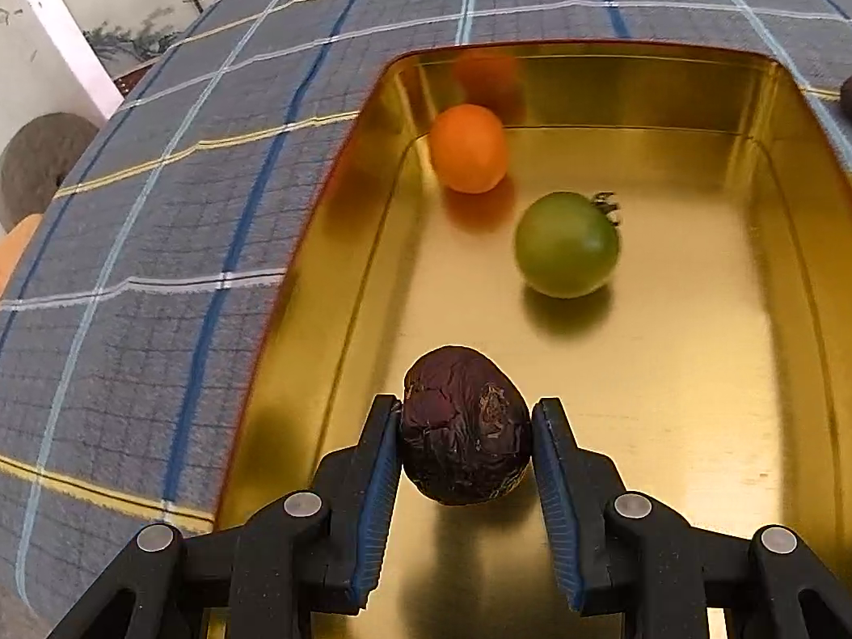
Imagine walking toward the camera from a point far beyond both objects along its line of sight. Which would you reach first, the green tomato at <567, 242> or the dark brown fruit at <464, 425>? the green tomato
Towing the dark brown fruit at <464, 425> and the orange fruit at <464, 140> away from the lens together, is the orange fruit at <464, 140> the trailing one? no
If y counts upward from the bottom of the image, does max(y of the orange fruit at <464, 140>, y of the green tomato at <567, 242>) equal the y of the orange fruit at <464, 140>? yes
